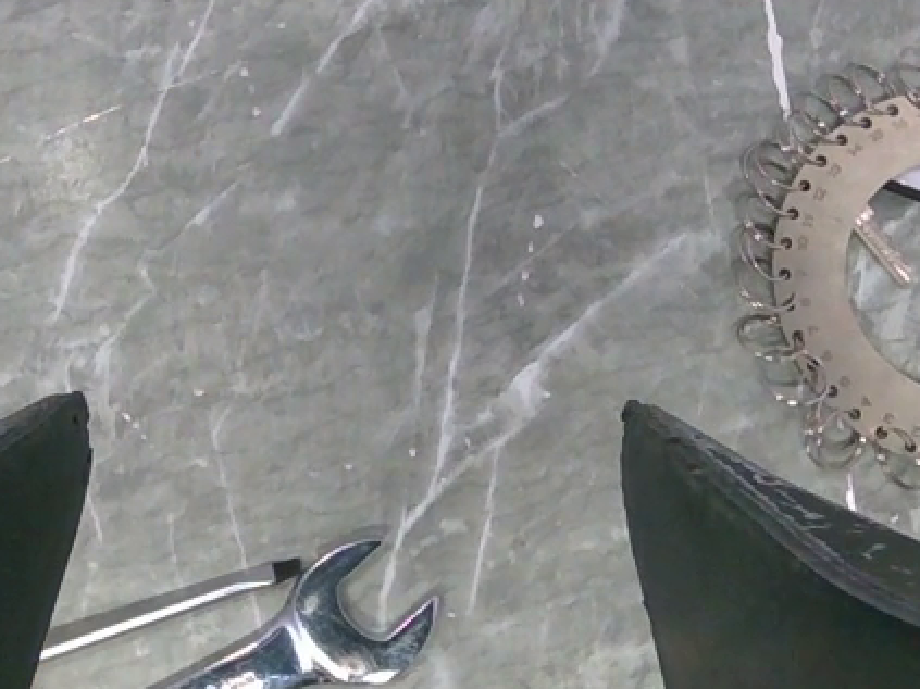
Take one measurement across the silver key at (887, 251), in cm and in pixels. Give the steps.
Real span ≈ 3.0 cm
Endpoints: (857, 215), (910, 278)
Span in pixels = √((910 - 857)² + (278 - 215)²) = 82 px
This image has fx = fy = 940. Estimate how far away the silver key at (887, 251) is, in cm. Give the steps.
Depth = focal length × real span / span in pixels = 940 × 3.0 / 82 = 34.4 cm
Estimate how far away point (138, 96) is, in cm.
34.7
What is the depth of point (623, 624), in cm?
32.8
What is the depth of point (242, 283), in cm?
33.9
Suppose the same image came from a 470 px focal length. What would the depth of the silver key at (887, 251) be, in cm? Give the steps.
Depth = focal length × real span / span in pixels = 470 × 3.0 / 82 = 17.2 cm
